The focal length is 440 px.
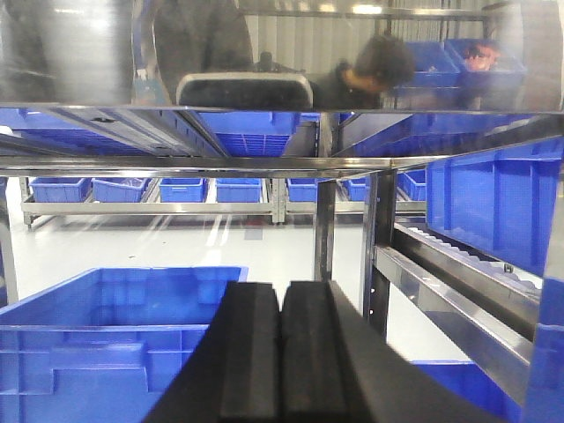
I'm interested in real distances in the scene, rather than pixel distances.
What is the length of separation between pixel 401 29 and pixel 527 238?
53.6 cm

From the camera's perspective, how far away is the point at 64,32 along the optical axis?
0.591 ft

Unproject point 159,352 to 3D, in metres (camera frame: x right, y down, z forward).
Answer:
(-0.147, 0.187, 0.532)

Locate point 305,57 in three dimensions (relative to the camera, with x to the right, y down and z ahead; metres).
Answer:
(0.011, -0.061, 0.191)

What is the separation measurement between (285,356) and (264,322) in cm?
1.1

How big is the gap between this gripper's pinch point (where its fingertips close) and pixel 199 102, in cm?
10.8

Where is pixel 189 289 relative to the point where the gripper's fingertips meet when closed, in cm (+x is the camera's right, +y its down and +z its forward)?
(-25.2, 22.3, 109.5)

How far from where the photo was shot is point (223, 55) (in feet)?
0.610

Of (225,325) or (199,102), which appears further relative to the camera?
(199,102)

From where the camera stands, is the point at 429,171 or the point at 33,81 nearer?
the point at 33,81

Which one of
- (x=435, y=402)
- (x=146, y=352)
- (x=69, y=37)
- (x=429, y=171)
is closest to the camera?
(x=435, y=402)

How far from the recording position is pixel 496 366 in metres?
0.406

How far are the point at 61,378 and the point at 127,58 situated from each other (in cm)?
47.6

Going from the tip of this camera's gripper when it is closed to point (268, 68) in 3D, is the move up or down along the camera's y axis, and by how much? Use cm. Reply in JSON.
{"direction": "up", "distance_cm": 8.6}

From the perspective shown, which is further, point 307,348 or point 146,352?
point 146,352

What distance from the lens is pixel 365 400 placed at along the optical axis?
0.079m

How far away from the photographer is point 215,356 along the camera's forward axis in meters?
0.084

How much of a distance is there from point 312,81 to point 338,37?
2.2cm

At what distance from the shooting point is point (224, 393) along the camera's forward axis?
7.4 centimetres

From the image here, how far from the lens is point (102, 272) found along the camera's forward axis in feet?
3.880

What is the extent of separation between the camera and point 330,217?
104.6 cm

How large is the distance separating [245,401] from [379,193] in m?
0.773

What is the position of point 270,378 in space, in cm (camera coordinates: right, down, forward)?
(-0.2, 3.2, 7.9)

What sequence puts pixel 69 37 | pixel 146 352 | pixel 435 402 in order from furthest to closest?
pixel 146 352
pixel 69 37
pixel 435 402

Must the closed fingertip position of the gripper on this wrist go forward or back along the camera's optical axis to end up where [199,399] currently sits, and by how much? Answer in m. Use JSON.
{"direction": "back", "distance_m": 0.048}

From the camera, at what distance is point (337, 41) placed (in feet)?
0.629
